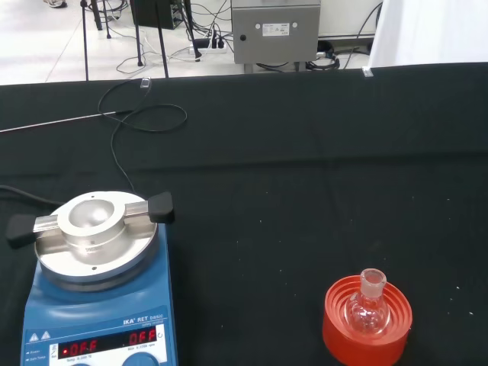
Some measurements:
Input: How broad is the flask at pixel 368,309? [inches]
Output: 1.6 inches
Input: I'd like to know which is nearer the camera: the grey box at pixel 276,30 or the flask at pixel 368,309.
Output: The flask
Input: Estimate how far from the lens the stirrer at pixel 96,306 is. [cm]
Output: 51.3 centimeters
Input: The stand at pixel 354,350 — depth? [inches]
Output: 19.6 inches
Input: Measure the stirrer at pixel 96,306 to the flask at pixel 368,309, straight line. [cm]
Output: 29.7 centimeters
